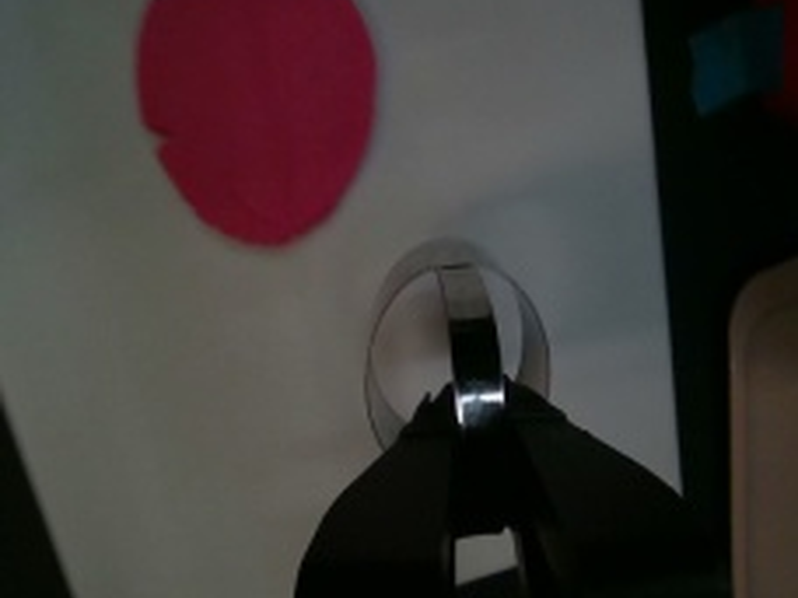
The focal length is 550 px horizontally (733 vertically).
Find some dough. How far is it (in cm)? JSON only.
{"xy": [257, 85], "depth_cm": 18.5}
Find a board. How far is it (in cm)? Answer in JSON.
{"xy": [526, 110], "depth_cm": 19.8}
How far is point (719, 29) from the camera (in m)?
0.20
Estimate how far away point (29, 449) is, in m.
0.20
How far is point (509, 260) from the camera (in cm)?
20.7
